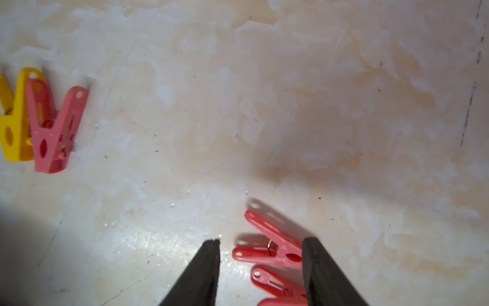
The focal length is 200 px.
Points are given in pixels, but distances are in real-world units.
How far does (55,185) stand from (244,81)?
0.148 m

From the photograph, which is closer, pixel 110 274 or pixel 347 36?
pixel 347 36

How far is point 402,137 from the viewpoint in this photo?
0.450ft

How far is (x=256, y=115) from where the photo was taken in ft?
0.457

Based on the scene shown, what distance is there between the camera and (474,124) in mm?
134

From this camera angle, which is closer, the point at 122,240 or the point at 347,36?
the point at 347,36

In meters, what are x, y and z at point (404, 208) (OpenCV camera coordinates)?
(0.119, 0.038, 0.142)

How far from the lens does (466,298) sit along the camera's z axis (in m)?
0.148

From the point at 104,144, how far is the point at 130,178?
2.8cm

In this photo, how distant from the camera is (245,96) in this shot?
0.453 feet

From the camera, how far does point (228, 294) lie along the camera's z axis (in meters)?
0.154

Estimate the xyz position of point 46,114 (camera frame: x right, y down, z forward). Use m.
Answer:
(-0.126, -0.023, 0.136)

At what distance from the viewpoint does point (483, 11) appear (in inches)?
4.94

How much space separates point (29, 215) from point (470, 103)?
32.3 centimetres

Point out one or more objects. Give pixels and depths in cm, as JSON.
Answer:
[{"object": "red clothespin", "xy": [32, 120], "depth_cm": 13.2}]

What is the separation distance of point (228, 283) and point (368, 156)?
0.134 meters

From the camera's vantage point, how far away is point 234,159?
14.3cm
